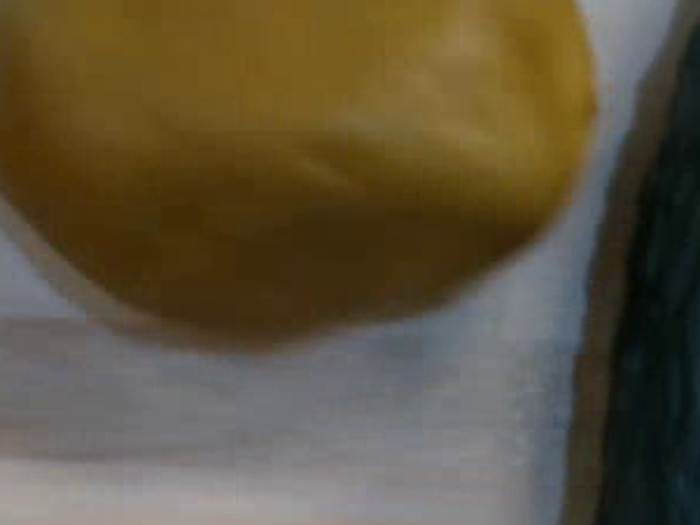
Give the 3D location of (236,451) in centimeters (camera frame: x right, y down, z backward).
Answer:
(-1.9, 3.2, -23.7)

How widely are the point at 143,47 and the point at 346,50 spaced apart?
27 millimetres

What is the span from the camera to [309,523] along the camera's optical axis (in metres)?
0.23

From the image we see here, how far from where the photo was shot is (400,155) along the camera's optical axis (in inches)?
7.49

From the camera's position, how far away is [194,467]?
23.6cm

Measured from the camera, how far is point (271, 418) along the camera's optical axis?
238mm

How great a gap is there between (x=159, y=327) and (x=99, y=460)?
0.02 metres

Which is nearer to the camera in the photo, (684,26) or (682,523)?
(682,523)

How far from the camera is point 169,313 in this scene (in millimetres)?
209

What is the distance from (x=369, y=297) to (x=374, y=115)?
0.087ft

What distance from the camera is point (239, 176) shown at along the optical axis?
190 millimetres

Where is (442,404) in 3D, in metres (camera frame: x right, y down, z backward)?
(0.016, 0.024, -0.238)

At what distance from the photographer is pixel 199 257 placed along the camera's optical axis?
197 mm

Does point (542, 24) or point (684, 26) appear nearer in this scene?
point (542, 24)

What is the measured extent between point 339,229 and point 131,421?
6.7 cm

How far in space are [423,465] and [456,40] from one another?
7.5cm

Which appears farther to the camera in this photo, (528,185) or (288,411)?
(288,411)

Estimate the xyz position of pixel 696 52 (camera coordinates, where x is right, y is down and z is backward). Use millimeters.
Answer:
(56, -34, -227)

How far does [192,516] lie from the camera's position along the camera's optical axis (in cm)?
23.4

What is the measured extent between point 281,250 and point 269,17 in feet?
0.10

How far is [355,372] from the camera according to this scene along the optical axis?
0.785 feet
